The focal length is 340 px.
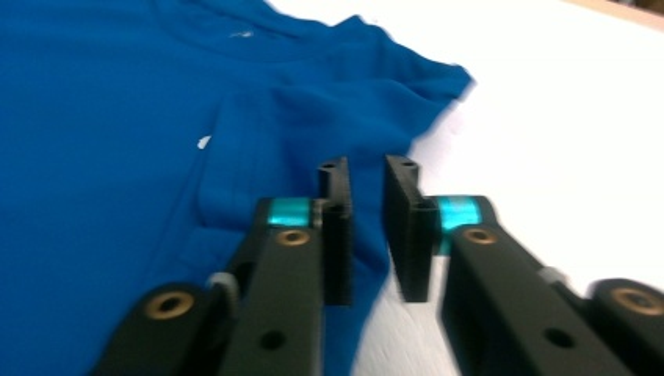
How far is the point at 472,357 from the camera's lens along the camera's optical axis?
0.064 m

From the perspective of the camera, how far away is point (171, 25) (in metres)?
0.194

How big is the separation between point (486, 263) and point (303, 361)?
0.040 metres

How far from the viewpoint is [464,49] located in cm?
21.2

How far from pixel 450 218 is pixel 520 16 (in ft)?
0.739

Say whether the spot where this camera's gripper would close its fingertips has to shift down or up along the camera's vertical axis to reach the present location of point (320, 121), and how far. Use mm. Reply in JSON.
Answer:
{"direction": "up", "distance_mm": 37}

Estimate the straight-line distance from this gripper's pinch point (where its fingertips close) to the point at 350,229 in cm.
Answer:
2.9

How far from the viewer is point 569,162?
0.169 meters

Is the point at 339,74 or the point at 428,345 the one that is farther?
the point at 339,74

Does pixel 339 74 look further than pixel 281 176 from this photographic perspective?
Yes

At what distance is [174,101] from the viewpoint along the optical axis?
0.163 metres

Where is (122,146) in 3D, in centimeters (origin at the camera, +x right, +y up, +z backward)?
(-9.0, 1.8, -14.6)

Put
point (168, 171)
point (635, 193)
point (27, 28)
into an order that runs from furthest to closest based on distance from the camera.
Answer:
point (27, 28)
point (635, 193)
point (168, 171)

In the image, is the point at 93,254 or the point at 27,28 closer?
the point at 93,254

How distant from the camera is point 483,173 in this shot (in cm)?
16.0

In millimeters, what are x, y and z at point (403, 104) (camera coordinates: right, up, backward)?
(33, 38, -154)

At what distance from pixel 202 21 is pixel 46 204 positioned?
5.15 inches

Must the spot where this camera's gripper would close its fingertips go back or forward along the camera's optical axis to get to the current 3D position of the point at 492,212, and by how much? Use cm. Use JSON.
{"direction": "back", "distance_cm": 2.7}

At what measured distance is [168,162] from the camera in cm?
14.2

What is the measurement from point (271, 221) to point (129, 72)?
142 mm

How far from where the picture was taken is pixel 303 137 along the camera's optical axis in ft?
0.458

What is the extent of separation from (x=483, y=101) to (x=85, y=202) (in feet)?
0.640

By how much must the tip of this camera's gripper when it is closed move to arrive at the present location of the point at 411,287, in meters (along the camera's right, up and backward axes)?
(0.012, -0.017, 0.024)

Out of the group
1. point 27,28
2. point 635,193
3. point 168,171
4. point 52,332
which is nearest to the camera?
point 52,332

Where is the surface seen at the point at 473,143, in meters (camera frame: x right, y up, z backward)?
(0.072, 0.023, -0.170)

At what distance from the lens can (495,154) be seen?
0.549 feet
